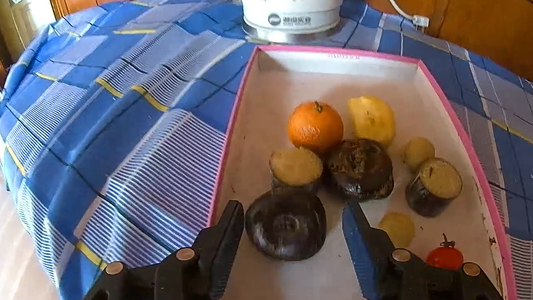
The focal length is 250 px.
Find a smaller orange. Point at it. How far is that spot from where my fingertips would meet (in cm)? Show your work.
Where the fingertips would meet: pixel (291, 205), depth ≈ 13.1 cm
Smaller orange: pixel (314, 126), depth ≈ 17.1 cm
Ahead = object depth − fingertip depth = 17.1 − 13.1 = 4.0 cm
Right of the fingertips ≈ 1.6 cm
Down from the fingertips ≈ -4.5 cm
Distance = √(ahead² + right² + down²) = √(4.0² + 1.6² + (-4.5)²) = 6.2 cm
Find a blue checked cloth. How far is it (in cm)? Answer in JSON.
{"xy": [115, 108], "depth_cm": 20.3}
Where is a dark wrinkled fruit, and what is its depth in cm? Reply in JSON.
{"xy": [285, 225], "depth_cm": 12.9}
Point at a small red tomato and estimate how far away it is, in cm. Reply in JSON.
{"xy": [447, 256], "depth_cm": 11.5}
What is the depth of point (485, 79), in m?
0.311
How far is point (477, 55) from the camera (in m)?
0.359
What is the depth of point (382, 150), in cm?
16.7
